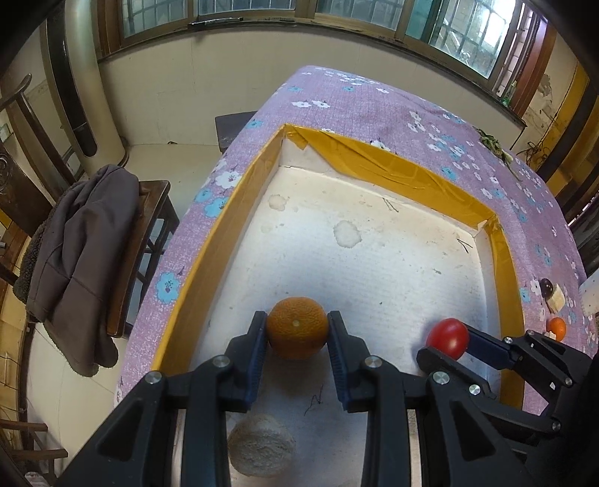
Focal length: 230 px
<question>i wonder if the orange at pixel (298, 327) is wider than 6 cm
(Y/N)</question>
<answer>N</answer>
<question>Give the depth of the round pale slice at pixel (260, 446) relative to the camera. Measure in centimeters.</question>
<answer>7.2 cm from the camera.</answer>
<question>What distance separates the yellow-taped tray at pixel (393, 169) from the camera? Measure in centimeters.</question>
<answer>17.3 cm, roughly.</answer>
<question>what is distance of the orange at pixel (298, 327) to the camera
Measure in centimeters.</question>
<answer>Roughly 10.0 cm from the viewpoint.</answer>
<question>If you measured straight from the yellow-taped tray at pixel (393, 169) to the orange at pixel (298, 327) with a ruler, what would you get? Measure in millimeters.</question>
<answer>Around 153 mm.</answer>
